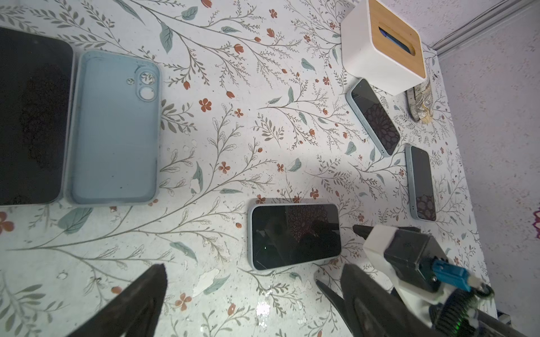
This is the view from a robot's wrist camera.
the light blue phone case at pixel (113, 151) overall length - 154 millimeters
